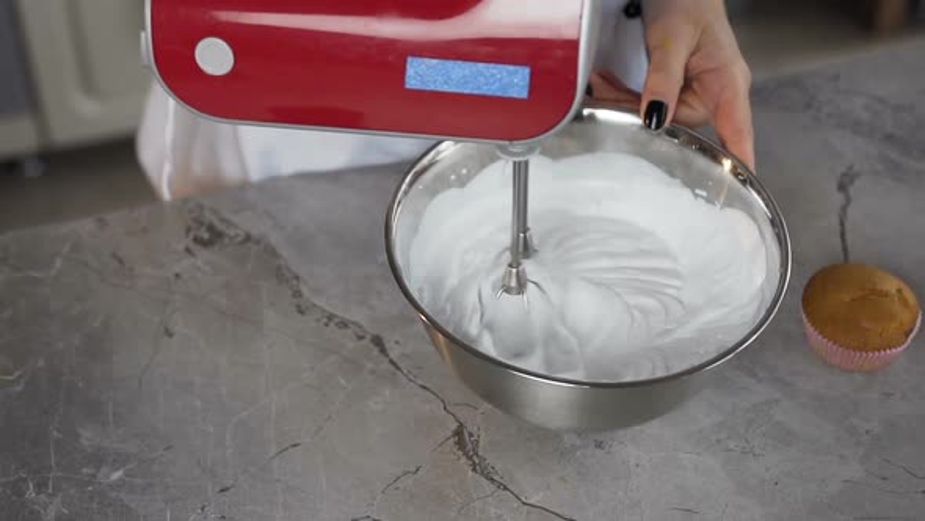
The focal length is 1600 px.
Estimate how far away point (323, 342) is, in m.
0.98
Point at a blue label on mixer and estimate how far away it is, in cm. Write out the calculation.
Position in the image: (467, 77)
Opposite edges: (406, 72), (529, 82)
Apparent size = √((529 − 406)² + (82 − 72)²) = 123 px
Physical size ≈ 5.9 cm
Depth = focal length × physical size / apparent size = 1600 × 5.9 / 123 = 76.7 cm
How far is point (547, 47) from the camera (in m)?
0.76
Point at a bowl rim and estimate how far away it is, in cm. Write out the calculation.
Position in the image: (668, 135)
Opposite edges: (386, 255), (790, 245)
Apparent size = √((790 − 386)² + (255 − 245)²) = 404 px
Physical size ≈ 24.3 cm
Depth = focal length × physical size / apparent size = 1600 × 24.3 / 404 = 96.2 cm
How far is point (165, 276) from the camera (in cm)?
102.6
